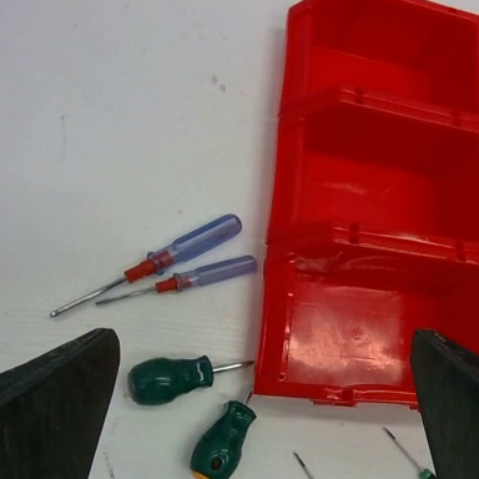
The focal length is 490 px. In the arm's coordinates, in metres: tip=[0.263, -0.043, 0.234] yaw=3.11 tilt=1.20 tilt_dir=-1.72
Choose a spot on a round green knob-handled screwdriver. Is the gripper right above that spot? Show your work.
Round green knob-handled screwdriver: pixel (157, 379)
Where the gripper would land: (187, 394)
Error right in the picture ≈ -0.022 m
Error up in the picture ≈ 0.008 m
Picture right, in the arm's axes = (cos(yaw), sin(yaw)) = (cos(3.11), sin(3.11)) = (-1.000, 0.032)
Picture up, in the arm's axes = (-sin(yaw), cos(yaw)) = (-0.032, -1.000)
Move = error right × picture right + error up × picture up = -0.022 × (-1.000, 0.032) + 0.008 × (-0.032, -1.000) = (0.022, -0.009) m
Goal = tip + move = (0.263, -0.043) + (0.022, -0.009) = (0.285, -0.052) m
Length of the move = √(0.022² + (-0.009)²) = 0.024 m
Lined up (within 0.02 m)? 0.024 ≥ 0.02, so no
